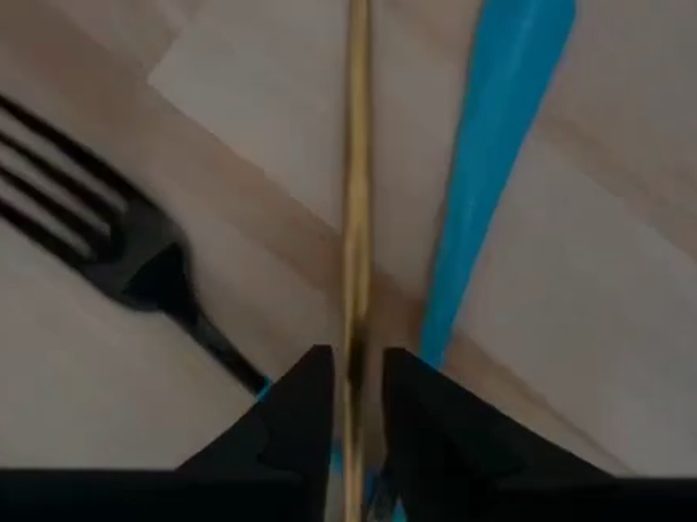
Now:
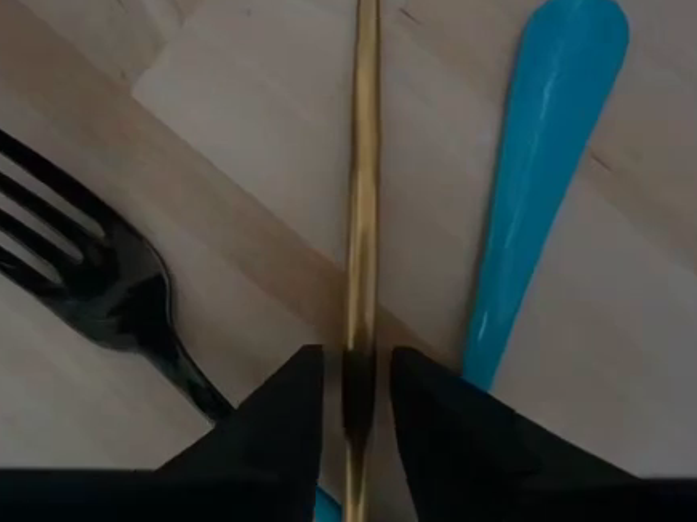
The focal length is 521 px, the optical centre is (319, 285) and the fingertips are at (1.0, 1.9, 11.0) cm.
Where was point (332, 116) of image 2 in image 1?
[326, 97]
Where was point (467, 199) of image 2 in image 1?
[440, 161]
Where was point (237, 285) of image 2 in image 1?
[247, 250]
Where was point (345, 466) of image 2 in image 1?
[344, 407]
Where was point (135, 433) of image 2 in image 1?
[160, 386]
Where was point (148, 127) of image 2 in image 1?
[163, 111]
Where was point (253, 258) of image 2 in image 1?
[260, 225]
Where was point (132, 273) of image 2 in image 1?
[152, 242]
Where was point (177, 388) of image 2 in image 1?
[197, 344]
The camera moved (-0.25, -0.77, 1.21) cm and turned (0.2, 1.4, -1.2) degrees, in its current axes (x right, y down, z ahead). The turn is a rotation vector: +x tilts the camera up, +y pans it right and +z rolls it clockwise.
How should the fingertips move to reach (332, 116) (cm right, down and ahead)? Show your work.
Same point in image 1: (326, 97)
Lens distortion: small
Corrected for the turn = (326, 97) rotated by (-0.2, -1.4, 1.2) degrees = (317, 99)
Shift in y = 99 − 116 = -17 px
Pixels from centre = 99 − 285 = -186 px
Depth = (focal length × move down − pixels from centre × move ahead) ÷ shift = (521 × (-0.77) − (-186) × 1.21) ÷ (-17) = (-401.17 − (-225.06)) ÷ (-17) = -176.11 ÷ (-17) = 10.4 cm
Right of the camera = (x − centre x) × depth ÷ focal length = (332 − 319) × 10.4 ÷ 521 = 0.3 cm
Down from the camera = (y − centre y) × depth ÷ focal length = (116 − 285) × 10.4 ÷ 521 = -3.4 cm
Offset = (right, down, depth) − fingertips = (0.3, -3.4, 10.4) − (1.0, 1.9, 11.0) = (-0.7, -5.3, -0.6) cm
Is that point where the fingertips would close? no
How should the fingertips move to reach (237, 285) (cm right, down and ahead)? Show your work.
Same point in image 1: (247, 250)
Lens distortion: small
Corrected for the turn = (247, 250) rotated by (-0.2, -1.4, 1.2) degrees = (235, 250)
Shift in y = 250 − 285 = -35 px
Pixels from centre = 250 − 285 = -35 px
Depth = (focal length × move down − pixels from centre × move ahead) ÷ shift = (521 × (-0.77) − (-35) × 1.21) ÷ (-35) = (-401.17 − (-42.35)) ÷ (-35) = -358.82 ÷ (-35) = 10.3 cm
Right of the camera = (x − centre x) × depth ÷ focal length = (237 − 319) × 10.3 ÷ 521 = -1.6 cm
Down from the camera = (y − centre y) × depth ÷ focal length = (285 − 285) × 10.3 ÷ 521 = 0.0 cm
Offset = (right, down, depth) − fingertips = (-1.6, 0.0, 10.3) − (1.0, 1.9, 11.0) = (-2.6, -1.9, -0.7) cm
Is that point where the fingertips would close? no
